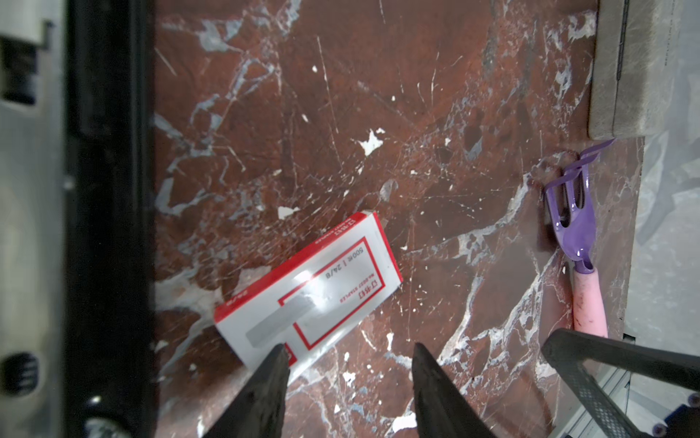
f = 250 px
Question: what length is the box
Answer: About 73 millimeters

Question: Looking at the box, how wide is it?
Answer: About 41 millimeters

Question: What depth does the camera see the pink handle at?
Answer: About 238 millimeters

